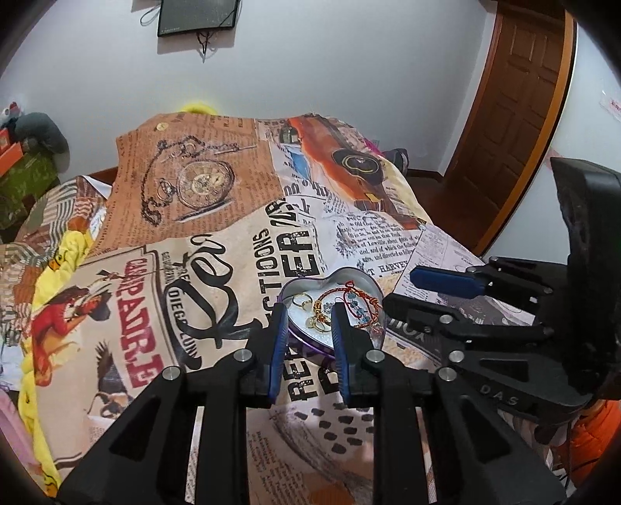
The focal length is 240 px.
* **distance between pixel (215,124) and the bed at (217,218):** 36.1 centimeters
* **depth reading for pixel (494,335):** 8.2 centimeters
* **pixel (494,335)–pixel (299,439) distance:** 14.5 centimeters
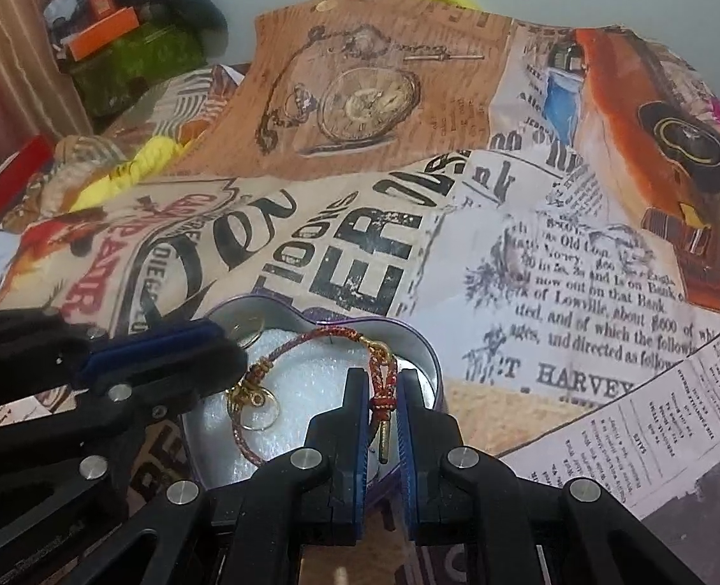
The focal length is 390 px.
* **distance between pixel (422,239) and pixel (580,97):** 39.5 centimeters
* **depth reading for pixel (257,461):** 13.0 centimeters
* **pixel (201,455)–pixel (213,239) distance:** 16.2 centimeters
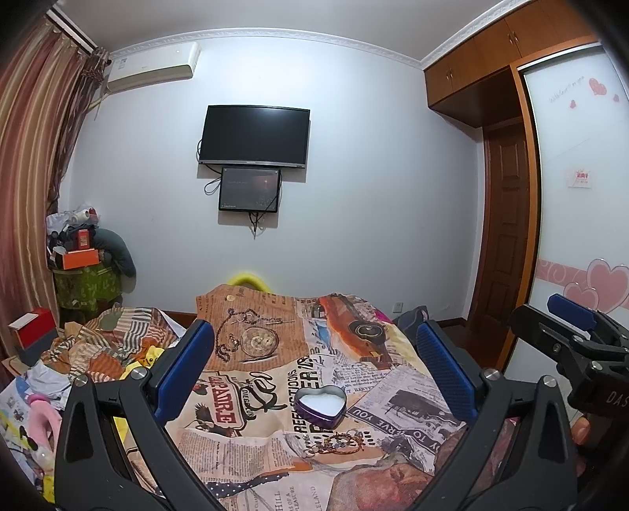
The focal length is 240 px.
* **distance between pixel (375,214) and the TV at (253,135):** 104.4 centimeters
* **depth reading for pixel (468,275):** 205.8 centimeters
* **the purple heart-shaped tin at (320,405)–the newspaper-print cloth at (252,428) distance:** 13.6 centimeters
